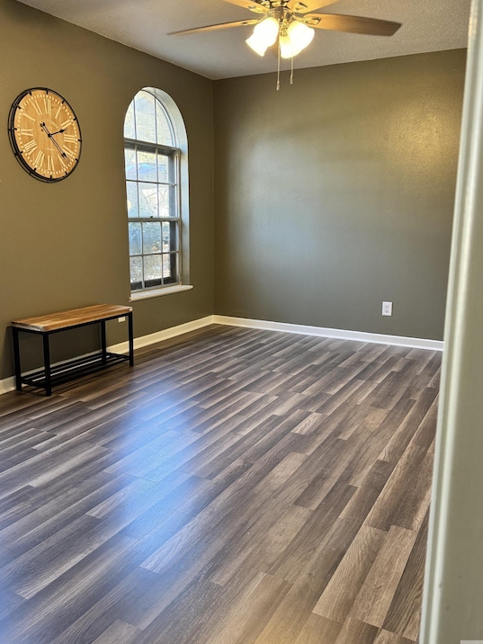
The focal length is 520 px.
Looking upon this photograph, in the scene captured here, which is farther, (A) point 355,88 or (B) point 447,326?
(A) point 355,88

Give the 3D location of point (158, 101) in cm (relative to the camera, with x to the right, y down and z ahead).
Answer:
(-84, -223, 518)

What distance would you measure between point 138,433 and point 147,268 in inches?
100

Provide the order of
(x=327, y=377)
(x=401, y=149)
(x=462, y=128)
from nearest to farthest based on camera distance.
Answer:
(x=462, y=128), (x=327, y=377), (x=401, y=149)

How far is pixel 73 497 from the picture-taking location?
7.87ft

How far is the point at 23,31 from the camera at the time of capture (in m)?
3.60

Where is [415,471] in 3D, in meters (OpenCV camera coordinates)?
(0.88, 0.76, 2.67)

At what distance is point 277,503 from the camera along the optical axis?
2.38m

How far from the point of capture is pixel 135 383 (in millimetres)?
4006

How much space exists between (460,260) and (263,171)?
5.52 m

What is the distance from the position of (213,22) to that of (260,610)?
3.92m

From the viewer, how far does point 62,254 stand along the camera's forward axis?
13.6ft

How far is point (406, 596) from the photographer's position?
1805 mm

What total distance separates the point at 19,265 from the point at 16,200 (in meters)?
0.48

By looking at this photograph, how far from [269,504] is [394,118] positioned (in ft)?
13.2

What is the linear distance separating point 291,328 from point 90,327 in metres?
2.28

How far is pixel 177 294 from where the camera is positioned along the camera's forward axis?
5571 mm

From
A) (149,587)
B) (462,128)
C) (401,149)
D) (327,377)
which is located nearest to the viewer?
(462,128)

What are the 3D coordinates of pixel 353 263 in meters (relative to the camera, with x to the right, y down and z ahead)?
(1.16, -0.61, 5.35)

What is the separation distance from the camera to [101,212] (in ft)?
14.7

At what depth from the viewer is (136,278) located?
17.0 feet

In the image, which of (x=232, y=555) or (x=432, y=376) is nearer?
(x=232, y=555)

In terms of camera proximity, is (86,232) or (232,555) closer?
(232,555)
